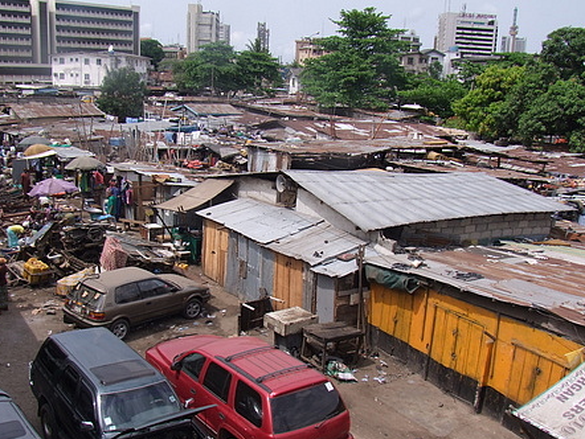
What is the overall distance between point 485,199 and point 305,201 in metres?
4.95

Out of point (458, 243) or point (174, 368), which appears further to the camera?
point (458, 243)

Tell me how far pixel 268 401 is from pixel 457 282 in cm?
461

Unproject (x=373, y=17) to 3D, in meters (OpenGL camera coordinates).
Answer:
(7.88, 19.60, -56.06)

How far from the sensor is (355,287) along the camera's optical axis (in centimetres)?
1238

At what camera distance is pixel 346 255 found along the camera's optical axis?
12.4 meters

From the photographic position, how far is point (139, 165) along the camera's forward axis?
24040 millimetres

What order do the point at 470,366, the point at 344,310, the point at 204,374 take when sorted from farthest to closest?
the point at 344,310
the point at 470,366
the point at 204,374

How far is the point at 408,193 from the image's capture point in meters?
14.9

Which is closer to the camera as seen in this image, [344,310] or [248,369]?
[248,369]

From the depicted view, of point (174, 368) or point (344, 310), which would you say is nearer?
point (174, 368)

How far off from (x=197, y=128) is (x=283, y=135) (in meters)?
9.59

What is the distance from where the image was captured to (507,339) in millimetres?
9513

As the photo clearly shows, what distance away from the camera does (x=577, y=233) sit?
52.8ft

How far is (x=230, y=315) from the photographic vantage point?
46.6ft

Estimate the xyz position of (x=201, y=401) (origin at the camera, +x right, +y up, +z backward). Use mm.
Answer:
(-1367, -2743, -8452)

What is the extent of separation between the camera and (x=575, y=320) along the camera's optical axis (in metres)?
8.37

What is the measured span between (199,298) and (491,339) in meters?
7.09

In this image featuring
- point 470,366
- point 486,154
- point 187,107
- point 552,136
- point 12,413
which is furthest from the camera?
point 187,107

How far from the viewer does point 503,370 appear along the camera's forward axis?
9599mm

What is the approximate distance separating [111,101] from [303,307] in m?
42.7

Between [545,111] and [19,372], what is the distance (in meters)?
31.6

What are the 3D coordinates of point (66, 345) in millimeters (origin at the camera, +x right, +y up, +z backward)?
(-3485, -1952, -8609)
